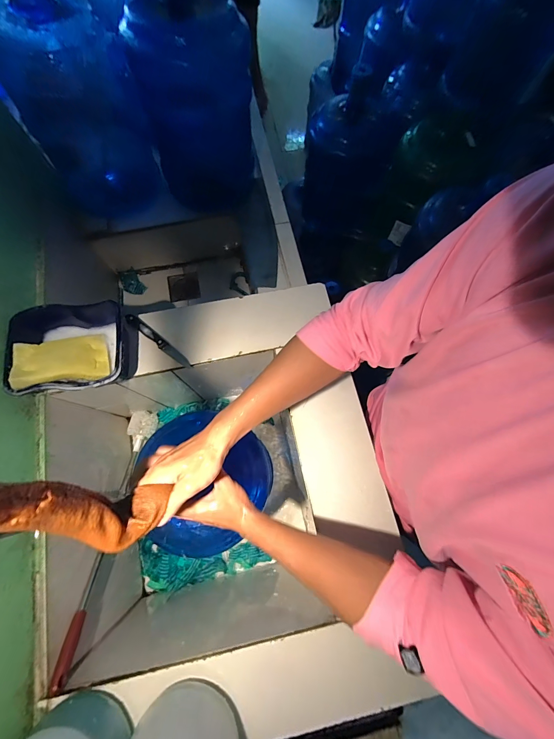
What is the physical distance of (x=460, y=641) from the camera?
253 mm

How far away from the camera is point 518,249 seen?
0.202 meters

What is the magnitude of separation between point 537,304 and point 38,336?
0.746m

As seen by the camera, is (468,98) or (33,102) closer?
(33,102)

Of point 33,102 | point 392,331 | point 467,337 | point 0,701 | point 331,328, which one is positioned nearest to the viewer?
point 467,337

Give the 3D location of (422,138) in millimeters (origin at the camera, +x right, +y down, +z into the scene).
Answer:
(440, -699, 914)

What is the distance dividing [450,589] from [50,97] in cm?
117.0

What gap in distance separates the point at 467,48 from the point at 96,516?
4.348 feet

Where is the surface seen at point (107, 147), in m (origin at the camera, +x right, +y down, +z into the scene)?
(-0.492, -0.645, 0.879)

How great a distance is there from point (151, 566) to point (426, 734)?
0.668 m

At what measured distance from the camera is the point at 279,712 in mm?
458

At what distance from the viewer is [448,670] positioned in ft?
0.833

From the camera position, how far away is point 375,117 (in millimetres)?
910

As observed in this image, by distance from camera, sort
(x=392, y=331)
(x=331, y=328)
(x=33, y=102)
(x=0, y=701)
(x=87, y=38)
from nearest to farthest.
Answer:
1. (x=392, y=331)
2. (x=331, y=328)
3. (x=0, y=701)
4. (x=87, y=38)
5. (x=33, y=102)

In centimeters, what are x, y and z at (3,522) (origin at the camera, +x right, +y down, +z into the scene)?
(-18.3, 10.2, 20.2)

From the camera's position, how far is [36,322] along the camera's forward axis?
0.575 m

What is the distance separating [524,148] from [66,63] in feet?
4.020

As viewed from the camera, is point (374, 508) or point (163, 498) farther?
point (374, 508)

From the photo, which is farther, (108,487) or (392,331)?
(108,487)

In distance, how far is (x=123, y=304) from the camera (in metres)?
1.049

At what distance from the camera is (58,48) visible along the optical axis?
626 millimetres

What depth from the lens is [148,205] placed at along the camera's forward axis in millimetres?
905

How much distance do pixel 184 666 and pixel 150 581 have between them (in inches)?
16.28
